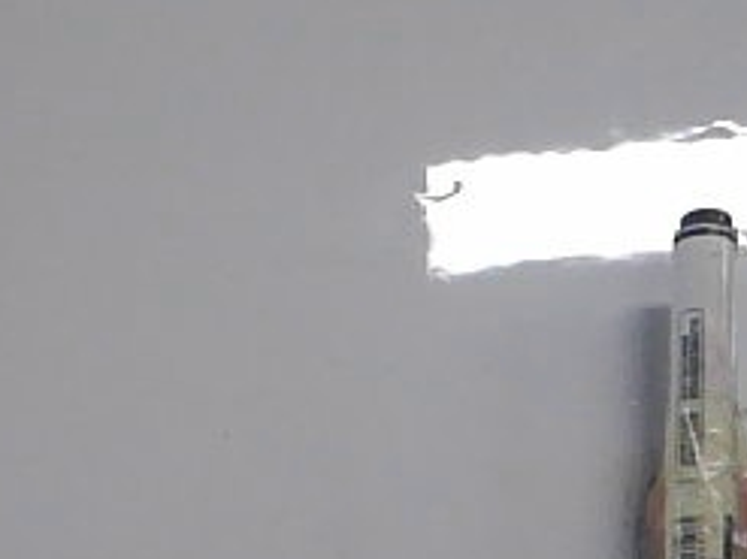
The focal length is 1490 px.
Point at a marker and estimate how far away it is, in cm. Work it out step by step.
Position in the image: (706, 427)
Edges: (664, 493), (739, 491)
Size in the image = √((739 - 664)² + (493 - 491)²) = 75 px
True size ≈ 1.7 cm
Distance = focal length × true size / size in the image = 1490 × 1.7 / 75 = 33.8 cm
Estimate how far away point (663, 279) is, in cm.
38.8
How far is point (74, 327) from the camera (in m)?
0.382
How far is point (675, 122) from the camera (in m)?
0.405
